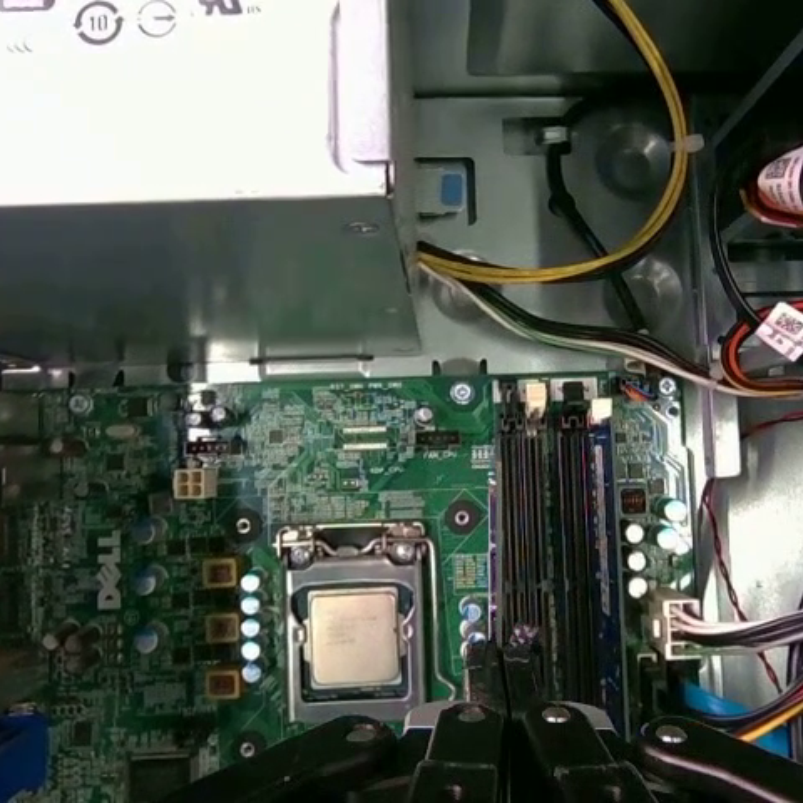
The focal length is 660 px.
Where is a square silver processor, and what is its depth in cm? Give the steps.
Position in the image: (352, 626)
Opposite edges: (349, 589), (354, 686)
Size in the image = √((354 − 349)² + (686 − 589)²) = 97 px
Actual size ≈ 3.2 cm
Depth = focal length × actual size / size in the image = 660 × 3.2 / 97 = 21.8 cm
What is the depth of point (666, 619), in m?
0.205
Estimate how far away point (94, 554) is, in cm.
22.5
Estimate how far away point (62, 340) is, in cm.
19.0
